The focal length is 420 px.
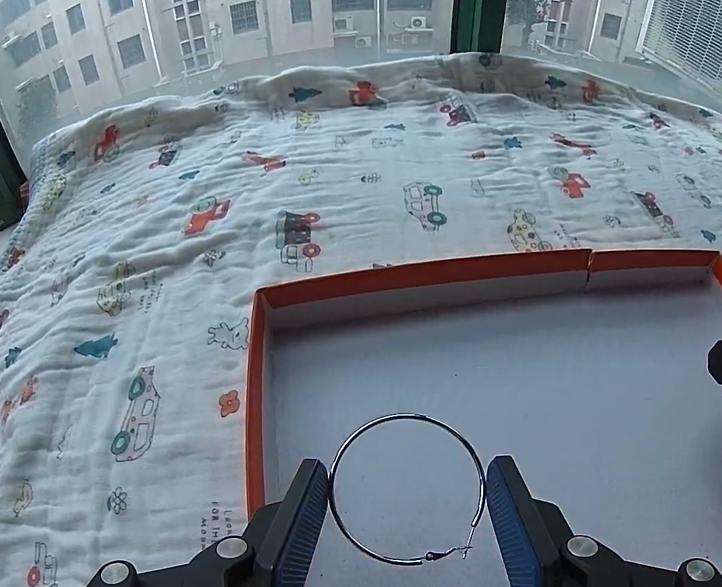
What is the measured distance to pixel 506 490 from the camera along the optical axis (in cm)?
9.1

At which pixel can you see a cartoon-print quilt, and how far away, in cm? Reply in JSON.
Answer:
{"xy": [151, 268], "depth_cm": 26.5}

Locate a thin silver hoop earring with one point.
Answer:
(407, 489)

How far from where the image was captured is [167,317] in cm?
23.6

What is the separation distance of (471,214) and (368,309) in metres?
0.113

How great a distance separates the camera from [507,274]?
0.214 meters

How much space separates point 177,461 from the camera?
0.174 metres

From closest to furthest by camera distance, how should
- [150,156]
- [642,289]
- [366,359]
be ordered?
[366,359] < [642,289] < [150,156]

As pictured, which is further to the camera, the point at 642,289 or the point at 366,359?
the point at 642,289

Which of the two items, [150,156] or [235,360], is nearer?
[235,360]

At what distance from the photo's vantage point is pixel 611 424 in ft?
0.545

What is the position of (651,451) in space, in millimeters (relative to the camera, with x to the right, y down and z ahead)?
(140, 72, 153)

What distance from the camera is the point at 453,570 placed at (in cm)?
13.2

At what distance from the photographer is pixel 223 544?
0.233ft

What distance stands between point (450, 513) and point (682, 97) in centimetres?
68.1

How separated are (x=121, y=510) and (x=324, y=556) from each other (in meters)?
0.105

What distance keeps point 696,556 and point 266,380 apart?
0.730 ft

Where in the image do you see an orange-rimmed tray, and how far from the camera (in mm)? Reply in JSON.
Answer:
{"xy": [254, 403], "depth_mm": 164}

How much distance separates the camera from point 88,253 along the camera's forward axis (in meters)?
0.283

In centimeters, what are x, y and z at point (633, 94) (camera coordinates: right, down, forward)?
(35.2, -29.1, 42.9)
